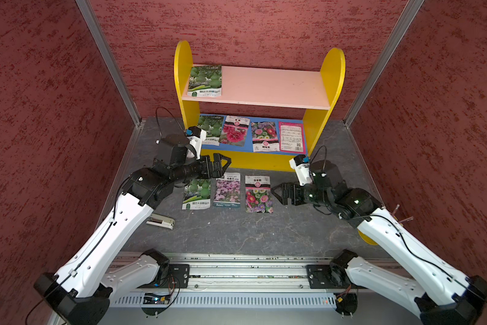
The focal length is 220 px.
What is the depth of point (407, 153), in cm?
85.5
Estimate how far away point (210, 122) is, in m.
1.011
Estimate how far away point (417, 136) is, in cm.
80.7
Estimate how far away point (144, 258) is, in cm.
63.3
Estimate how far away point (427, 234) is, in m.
0.767
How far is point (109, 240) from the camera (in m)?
0.410
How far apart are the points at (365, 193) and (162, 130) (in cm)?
97.9
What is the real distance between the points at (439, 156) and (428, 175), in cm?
8.2
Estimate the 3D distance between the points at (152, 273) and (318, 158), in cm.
85.2
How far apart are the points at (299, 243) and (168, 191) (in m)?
0.586
